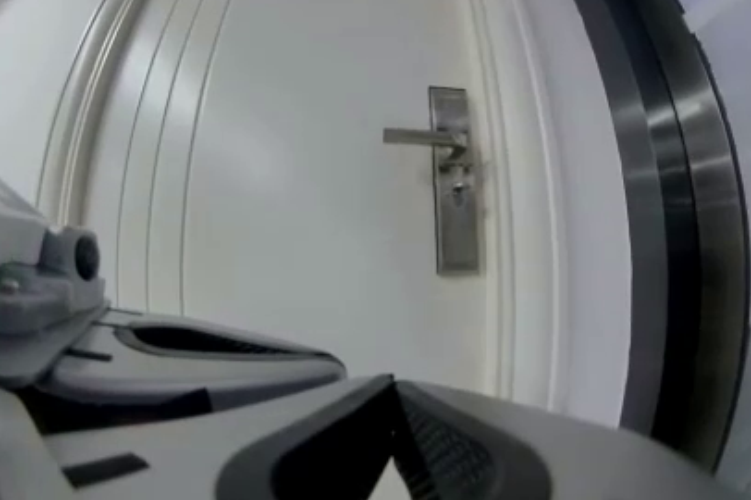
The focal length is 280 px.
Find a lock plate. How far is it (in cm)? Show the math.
Pixel: (450, 202)
Endpoints: (432, 181), (479, 178)
Span in pixels = √((479 − 432)² + (181 − 178)²) = 47 px
True span ≈ 7.7 cm
Distance = focal length × true span / span in pixels = 280 × 7.7 / 47 = 45.9 cm
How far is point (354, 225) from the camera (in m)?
0.435
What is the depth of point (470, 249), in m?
0.436
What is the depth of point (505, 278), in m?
0.414
